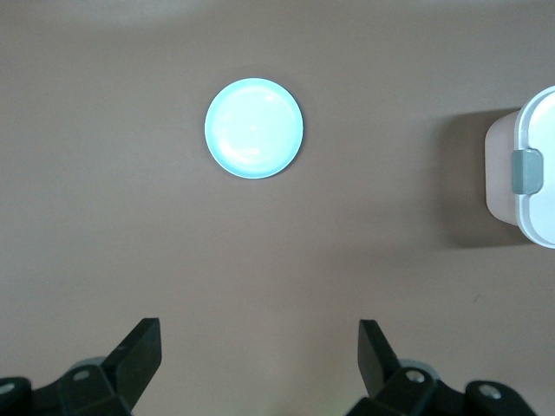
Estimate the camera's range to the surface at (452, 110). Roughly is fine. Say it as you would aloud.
Sixty-three centimetres

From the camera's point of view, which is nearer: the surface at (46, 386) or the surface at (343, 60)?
The surface at (46, 386)

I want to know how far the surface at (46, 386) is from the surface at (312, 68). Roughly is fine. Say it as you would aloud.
Sixty-three centimetres

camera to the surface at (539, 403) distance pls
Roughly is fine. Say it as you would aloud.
Sixty-eight centimetres

